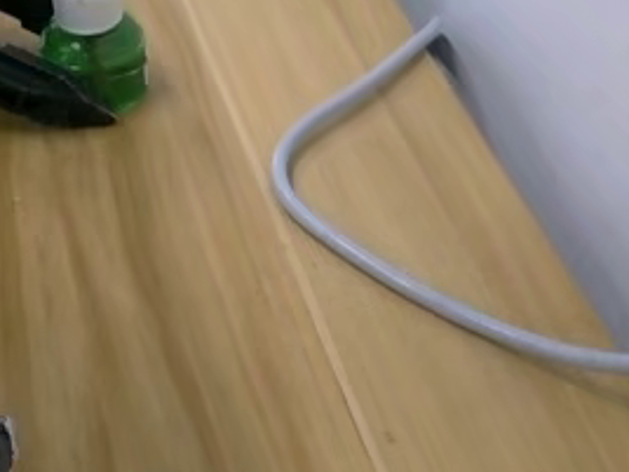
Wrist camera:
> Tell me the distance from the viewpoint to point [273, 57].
44.7 centimeters
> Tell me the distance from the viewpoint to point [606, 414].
31.9 centimeters
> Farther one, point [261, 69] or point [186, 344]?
Point [261, 69]
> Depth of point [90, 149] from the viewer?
39.5 centimeters
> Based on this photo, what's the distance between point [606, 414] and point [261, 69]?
22.2 centimeters
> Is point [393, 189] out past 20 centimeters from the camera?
Yes
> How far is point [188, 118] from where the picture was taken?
41.2 centimeters
